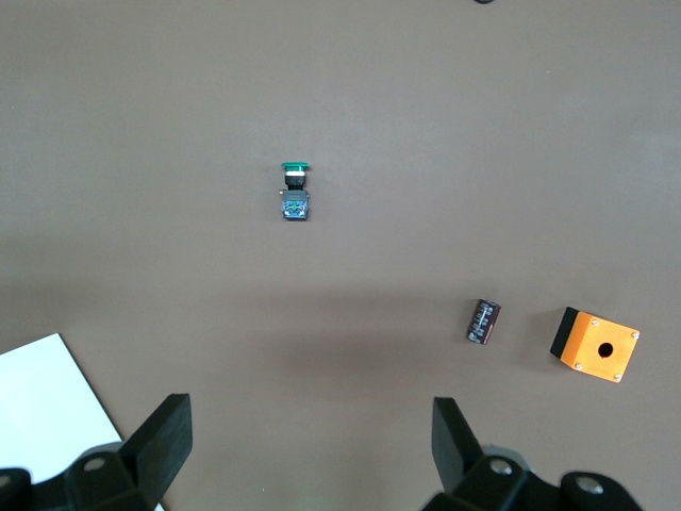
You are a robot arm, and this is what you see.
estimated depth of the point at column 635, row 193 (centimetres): 59.3
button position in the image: column 294, row 192
